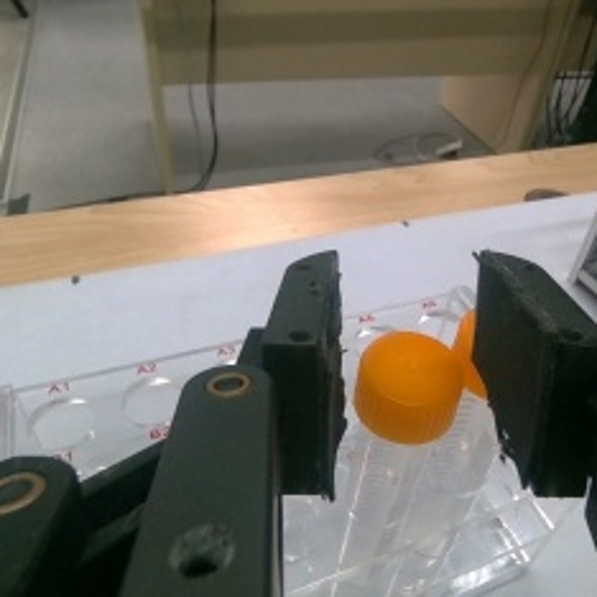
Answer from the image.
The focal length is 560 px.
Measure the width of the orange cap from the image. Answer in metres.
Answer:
Around 0.019 m.
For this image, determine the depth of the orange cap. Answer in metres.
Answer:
Around 0.104 m.
